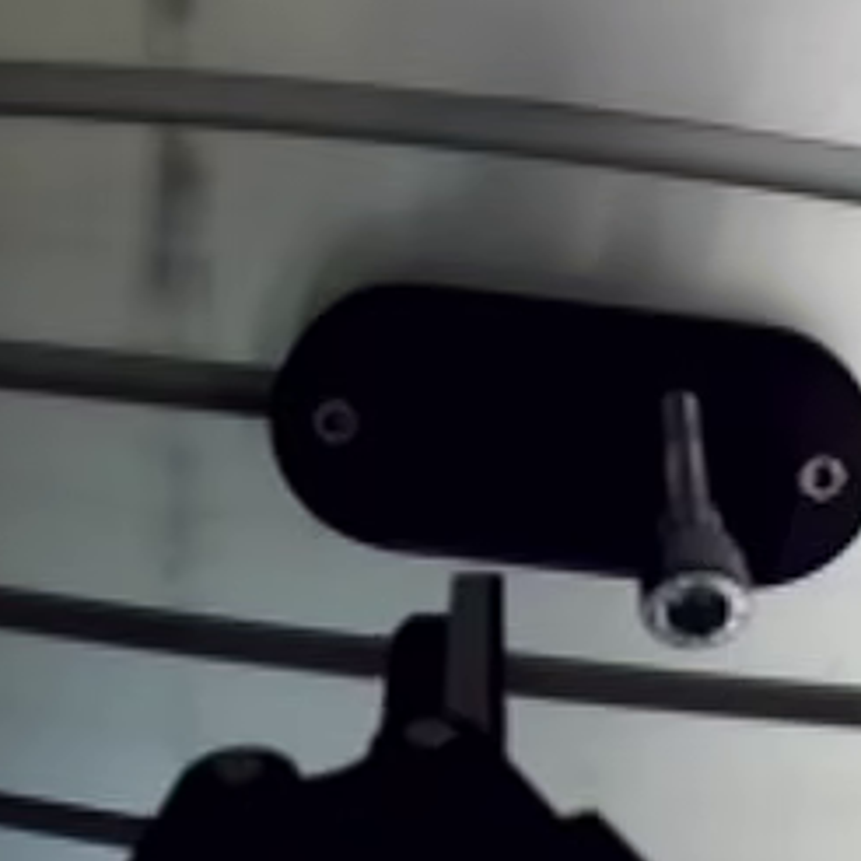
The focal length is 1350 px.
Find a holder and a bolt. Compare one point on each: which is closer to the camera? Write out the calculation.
Holder: pixel (575, 477), depth ≈ 21.8 cm
Bolt: pixel (687, 512), depth ≈ 19.3 cm
Depths: 19.3 < 21.8
Closer to the camera: bolt
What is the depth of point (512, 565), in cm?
23.1
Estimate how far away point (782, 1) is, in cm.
20.4
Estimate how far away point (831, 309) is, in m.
0.223
